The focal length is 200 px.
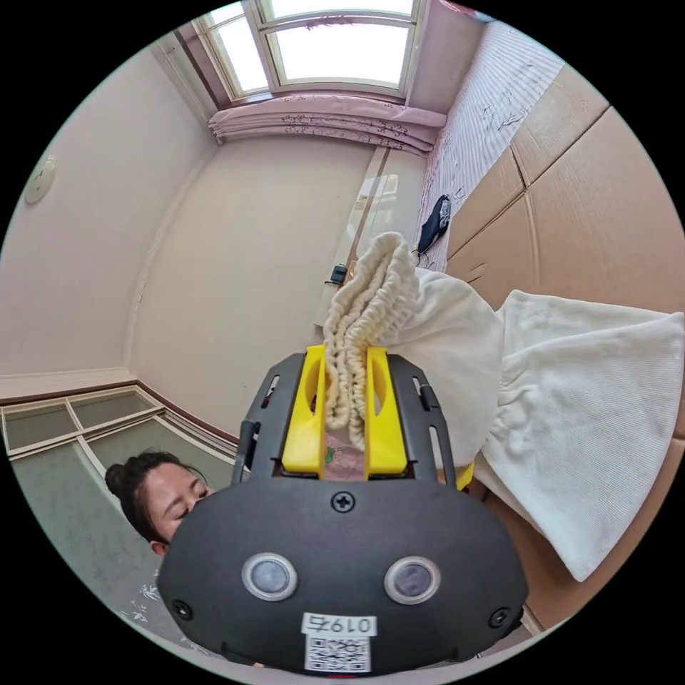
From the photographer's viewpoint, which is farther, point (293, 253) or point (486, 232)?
point (293, 253)

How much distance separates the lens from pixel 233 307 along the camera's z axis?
8.004ft

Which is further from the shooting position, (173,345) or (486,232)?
(173,345)

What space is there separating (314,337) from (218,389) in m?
1.68

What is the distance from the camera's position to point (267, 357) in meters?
2.43

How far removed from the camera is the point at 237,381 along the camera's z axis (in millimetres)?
2509

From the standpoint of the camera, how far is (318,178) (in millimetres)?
2272

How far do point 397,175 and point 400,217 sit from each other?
2.632ft

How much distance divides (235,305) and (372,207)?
2.23 m

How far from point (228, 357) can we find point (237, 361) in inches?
6.05

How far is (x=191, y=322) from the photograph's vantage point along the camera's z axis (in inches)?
98.70

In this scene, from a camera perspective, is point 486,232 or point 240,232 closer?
point 486,232

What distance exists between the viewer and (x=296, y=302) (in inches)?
93.28

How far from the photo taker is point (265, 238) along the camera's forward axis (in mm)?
2359

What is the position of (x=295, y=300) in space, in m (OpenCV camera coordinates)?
(-0.614, -0.599, 2.370)

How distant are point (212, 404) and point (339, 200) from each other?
3.50 m

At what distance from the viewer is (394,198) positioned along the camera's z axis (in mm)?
2131

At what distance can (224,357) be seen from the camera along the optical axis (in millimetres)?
2503

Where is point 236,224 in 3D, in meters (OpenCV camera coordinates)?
(-1.598, -1.830, 2.356)

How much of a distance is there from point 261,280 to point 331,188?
1.65m

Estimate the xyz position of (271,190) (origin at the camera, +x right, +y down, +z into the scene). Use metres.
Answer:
(-1.091, -2.341, 2.303)
